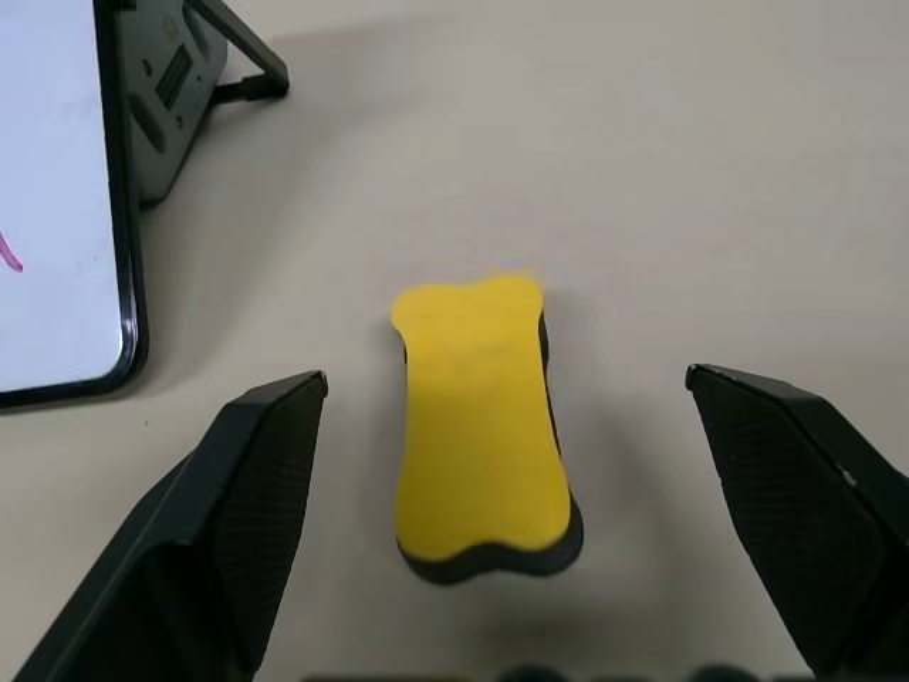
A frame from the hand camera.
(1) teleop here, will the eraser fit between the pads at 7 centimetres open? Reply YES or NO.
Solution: YES
